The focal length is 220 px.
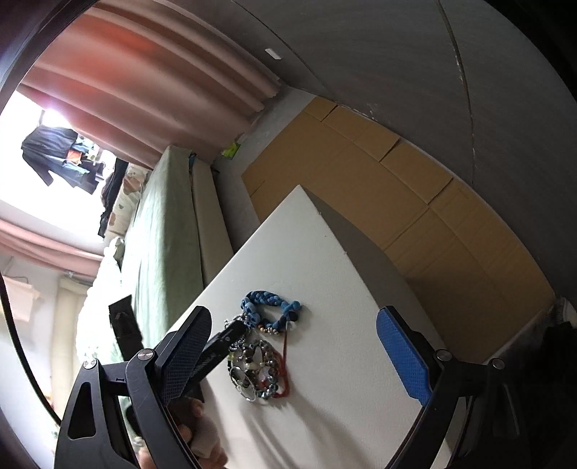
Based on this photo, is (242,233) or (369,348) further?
(242,233)

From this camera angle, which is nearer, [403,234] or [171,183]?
[403,234]

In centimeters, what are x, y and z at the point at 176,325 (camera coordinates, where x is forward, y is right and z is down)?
(39.4, -23.7, 16.0)

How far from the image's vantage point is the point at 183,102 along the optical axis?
1043 mm

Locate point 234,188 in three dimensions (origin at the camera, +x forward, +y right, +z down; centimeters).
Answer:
(128.6, -34.6, -35.9)

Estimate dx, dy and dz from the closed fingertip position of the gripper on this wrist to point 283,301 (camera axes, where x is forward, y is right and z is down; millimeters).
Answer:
(99, -10, 20)

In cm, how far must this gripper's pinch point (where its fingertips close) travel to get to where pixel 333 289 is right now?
7.5

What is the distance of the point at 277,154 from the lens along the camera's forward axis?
110.2cm

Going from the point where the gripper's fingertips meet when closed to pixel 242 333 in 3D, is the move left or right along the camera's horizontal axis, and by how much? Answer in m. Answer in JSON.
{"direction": "left", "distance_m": 0.058}

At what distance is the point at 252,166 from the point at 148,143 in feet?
2.62

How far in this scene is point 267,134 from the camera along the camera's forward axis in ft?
4.08

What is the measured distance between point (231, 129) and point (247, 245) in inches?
53.50

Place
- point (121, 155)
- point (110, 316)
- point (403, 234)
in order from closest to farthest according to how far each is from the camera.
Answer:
point (110, 316) < point (403, 234) < point (121, 155)

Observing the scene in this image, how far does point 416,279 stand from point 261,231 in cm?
45.1

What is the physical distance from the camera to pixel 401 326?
8.9 cm

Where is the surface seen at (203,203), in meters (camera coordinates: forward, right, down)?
(1.018, -0.435, -0.218)

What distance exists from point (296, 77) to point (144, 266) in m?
1.19

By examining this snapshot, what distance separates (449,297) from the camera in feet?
1.47

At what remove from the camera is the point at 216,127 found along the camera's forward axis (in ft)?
4.20

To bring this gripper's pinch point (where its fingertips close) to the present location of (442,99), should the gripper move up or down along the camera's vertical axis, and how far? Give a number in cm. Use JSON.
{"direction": "up", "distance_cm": 33.8}

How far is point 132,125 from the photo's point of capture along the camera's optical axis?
3.303 feet

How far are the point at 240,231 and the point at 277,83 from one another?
1071mm

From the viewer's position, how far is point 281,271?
0.802 ft

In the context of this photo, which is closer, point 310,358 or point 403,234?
point 310,358

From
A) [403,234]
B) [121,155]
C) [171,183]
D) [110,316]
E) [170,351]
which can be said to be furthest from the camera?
[121,155]

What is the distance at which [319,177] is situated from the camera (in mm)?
859

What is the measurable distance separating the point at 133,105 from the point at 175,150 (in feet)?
1.51
